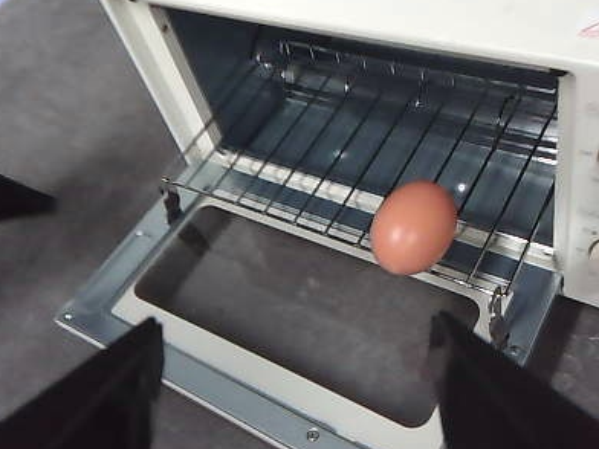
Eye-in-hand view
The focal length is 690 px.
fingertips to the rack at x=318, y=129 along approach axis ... 425 mm
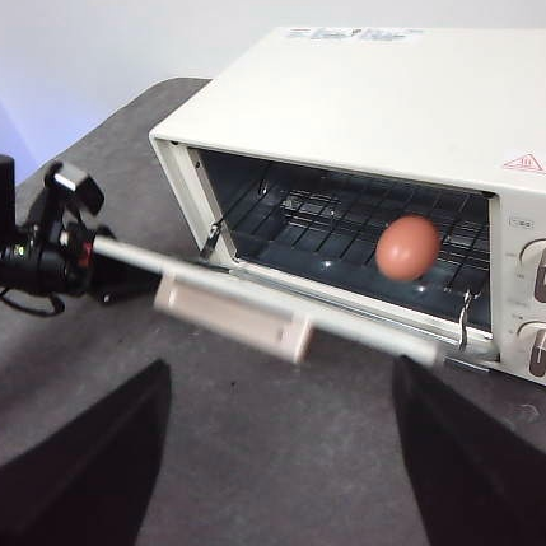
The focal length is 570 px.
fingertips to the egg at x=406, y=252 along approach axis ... 301 mm
